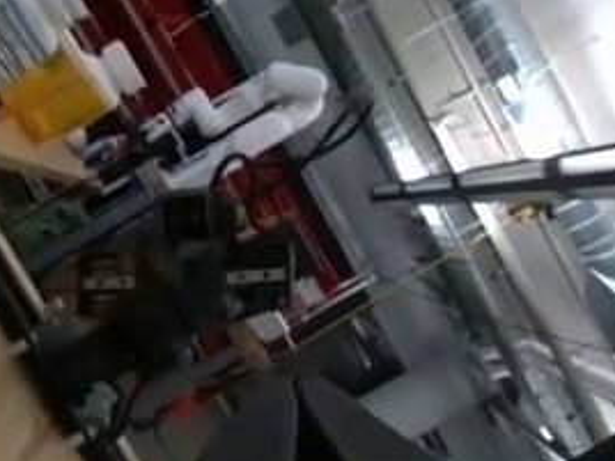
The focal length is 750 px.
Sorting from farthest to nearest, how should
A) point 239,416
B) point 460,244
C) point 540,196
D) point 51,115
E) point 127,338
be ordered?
point 460,244, point 540,196, point 127,338, point 51,115, point 239,416

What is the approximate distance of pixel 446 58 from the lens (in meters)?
4.76

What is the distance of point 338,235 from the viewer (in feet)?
16.75

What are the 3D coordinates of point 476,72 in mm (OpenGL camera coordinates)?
(956, 904, -4486)

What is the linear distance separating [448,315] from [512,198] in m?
1.63

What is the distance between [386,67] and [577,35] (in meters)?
1.24

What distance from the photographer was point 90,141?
255.6 cm

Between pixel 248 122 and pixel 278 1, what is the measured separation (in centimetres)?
261.4

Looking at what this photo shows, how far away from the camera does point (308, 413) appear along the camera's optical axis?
0.09 meters

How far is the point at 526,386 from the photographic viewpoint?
16.972ft

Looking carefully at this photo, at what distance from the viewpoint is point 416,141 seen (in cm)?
492.6

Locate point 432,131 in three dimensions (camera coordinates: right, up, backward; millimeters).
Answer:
(765, 608, -4817)

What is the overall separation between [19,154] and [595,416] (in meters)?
4.99

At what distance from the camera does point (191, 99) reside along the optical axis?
2.50 meters

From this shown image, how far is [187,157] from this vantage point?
8.384 feet

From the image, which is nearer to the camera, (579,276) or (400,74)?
(579,276)

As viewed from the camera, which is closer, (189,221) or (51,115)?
(51,115)

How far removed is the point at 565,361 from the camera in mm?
4988

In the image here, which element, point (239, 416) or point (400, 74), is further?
point (400, 74)

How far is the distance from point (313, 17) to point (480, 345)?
2.47 meters

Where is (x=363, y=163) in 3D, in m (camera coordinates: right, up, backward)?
(0.363, 0.441, -5.139)

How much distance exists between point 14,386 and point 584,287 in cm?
418.6

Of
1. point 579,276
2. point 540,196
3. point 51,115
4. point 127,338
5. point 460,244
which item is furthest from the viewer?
point 460,244
